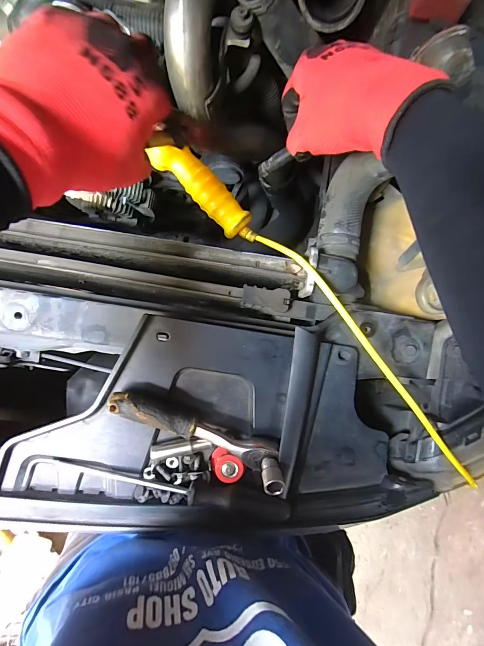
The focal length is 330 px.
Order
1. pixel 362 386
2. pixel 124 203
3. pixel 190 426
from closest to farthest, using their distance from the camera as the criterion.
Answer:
pixel 190 426
pixel 362 386
pixel 124 203

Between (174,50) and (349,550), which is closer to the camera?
(174,50)

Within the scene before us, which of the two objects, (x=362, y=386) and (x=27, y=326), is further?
(x=362, y=386)

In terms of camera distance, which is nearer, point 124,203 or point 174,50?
point 174,50

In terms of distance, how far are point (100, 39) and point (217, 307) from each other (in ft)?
0.881

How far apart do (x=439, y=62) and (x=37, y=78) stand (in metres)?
0.266

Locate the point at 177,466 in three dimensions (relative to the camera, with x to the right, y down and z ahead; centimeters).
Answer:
(-6.9, 15.1, 35.3)

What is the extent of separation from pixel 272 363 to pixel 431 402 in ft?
0.631

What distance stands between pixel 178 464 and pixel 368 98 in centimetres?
35.9

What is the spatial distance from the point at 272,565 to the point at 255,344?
0.627 feet

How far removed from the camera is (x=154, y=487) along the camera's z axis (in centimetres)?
34.5

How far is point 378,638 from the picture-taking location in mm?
1234

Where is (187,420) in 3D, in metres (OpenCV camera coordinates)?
(-0.054, 0.097, 0.331)

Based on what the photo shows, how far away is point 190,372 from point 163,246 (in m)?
0.132

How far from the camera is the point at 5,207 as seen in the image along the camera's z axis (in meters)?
0.183

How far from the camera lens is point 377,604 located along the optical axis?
4.108 ft

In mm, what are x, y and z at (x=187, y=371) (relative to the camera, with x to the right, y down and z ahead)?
(-57, 51, 350)

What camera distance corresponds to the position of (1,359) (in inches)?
15.02

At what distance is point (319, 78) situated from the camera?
0.256 metres

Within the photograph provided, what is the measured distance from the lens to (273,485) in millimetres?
313

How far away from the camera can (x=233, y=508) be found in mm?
324

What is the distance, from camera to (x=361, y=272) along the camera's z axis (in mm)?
453

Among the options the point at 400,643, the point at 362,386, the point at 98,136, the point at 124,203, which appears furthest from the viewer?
the point at 400,643
